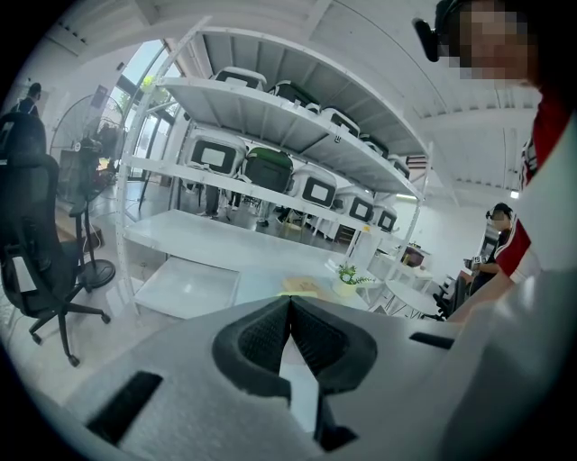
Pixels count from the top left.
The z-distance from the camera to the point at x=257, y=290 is 50.8 centimetres.
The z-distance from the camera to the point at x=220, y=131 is 61.6 centimetres.
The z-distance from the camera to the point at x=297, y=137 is 82.8 centimetres.
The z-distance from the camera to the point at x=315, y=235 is 400.9 centimetres.
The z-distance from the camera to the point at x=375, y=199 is 140.7 centimetres.
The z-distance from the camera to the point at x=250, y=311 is 8.0 centimetres.
